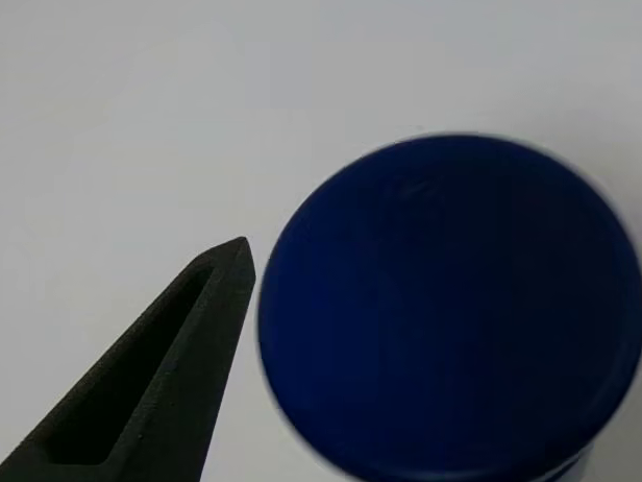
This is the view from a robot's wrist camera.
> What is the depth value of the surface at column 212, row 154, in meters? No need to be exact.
The camera is 0.36 meters from the surface at column 212, row 154.
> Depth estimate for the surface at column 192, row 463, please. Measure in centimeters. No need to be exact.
10 centimeters from the camera.
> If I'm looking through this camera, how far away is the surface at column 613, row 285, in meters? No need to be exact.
I'd say 0.09 meters.
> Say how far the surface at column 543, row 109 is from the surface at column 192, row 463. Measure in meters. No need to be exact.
I'd say 0.28 meters.
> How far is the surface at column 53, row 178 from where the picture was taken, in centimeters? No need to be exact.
The surface at column 53, row 178 sits about 37 centimeters away.
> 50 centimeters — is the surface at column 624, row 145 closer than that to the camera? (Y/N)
Y.
